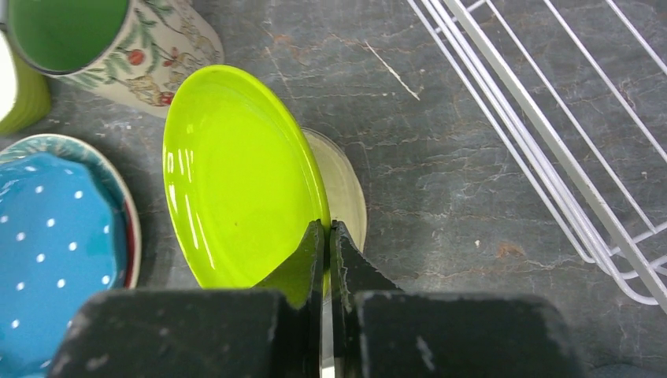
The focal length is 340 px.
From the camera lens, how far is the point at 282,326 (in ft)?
0.125

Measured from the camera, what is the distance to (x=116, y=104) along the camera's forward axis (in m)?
0.336

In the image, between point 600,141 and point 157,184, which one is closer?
point 600,141

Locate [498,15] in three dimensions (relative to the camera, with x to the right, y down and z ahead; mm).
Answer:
(129, -136, 265)

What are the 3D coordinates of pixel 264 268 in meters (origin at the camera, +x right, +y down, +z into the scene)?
(-0.038, 0.045, 0.189)

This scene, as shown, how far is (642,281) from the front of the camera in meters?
0.232

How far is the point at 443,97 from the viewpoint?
0.887 feet

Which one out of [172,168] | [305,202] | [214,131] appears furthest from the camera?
[172,168]

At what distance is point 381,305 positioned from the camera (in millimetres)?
33

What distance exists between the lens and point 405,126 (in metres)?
0.275

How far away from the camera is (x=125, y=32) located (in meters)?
0.210

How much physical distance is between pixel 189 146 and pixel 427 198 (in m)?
0.176

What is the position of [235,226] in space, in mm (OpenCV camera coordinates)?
(-57, 22, 200)

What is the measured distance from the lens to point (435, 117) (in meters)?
0.271

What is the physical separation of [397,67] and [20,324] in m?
0.403

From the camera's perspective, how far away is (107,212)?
27.8 centimetres

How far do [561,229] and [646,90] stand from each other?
0.373 ft

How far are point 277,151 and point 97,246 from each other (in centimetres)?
22.9

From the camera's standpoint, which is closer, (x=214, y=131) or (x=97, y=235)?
(x=214, y=131)

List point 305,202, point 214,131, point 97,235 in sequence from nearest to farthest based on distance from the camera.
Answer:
point 305,202 → point 214,131 → point 97,235

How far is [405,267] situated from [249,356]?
0.823 feet

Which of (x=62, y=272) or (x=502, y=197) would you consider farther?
(x=62, y=272)

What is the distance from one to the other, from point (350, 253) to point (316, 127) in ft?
0.661
